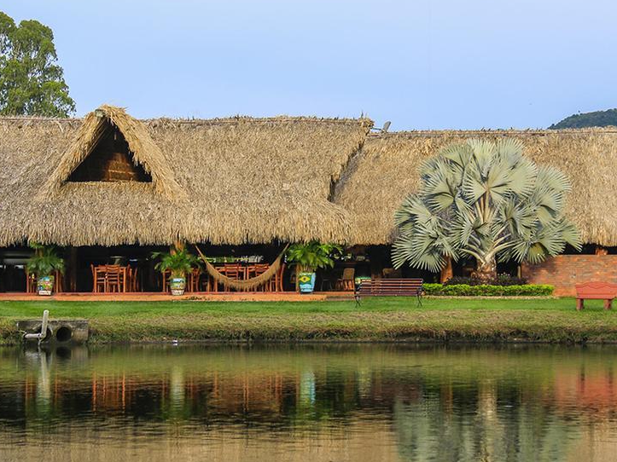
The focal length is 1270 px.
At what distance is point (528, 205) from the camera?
1395 inches

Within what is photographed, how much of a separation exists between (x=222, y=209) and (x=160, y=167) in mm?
2183

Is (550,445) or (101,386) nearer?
(550,445)

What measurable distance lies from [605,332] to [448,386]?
7.38m

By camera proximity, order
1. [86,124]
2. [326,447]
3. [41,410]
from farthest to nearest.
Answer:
[86,124]
[41,410]
[326,447]

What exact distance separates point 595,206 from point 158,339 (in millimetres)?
15674

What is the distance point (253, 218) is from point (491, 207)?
22.1ft

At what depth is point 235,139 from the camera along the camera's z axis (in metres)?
38.1

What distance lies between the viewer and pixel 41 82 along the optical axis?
7047 cm

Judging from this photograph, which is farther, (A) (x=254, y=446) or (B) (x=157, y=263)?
(B) (x=157, y=263)

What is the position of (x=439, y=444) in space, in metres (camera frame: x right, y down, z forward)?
(1.62, 2.65, 15.75)

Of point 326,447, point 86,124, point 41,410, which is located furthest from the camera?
point 86,124

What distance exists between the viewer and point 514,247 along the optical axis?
35642 millimetres

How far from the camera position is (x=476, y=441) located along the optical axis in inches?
626

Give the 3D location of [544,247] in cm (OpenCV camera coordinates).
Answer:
(672, 48, 3618)

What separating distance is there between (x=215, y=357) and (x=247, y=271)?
1167 centimetres

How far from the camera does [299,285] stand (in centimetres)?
3570

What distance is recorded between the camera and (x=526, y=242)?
3526 cm

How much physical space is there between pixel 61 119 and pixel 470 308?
647 inches

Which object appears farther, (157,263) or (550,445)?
(157,263)

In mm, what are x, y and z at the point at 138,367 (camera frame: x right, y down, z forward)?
(-3068, 2475, 23140)

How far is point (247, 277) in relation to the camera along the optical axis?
36.1m

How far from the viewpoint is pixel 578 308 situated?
95.5 ft
